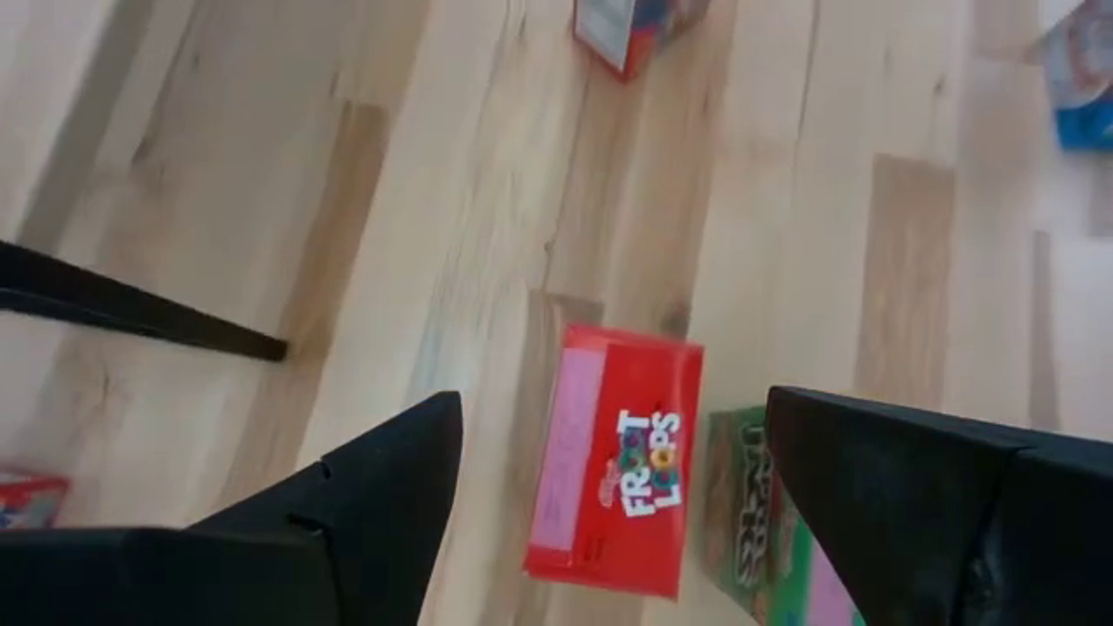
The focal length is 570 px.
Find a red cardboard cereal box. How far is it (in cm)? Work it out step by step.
Location: (613, 489)
Edges: (600, 585), (638, 336)
Size in the image = sqrt((638 - 600)^2 + (585 - 336)^2) = 252 px
Actual size ≈ 6.9 cm
Distance from the camera = focal length * actual size / size in the image = 570 * 6.9 / 252 = 15.6 cm
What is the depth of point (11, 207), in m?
0.294
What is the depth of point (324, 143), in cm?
30.6
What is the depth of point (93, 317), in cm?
16.7
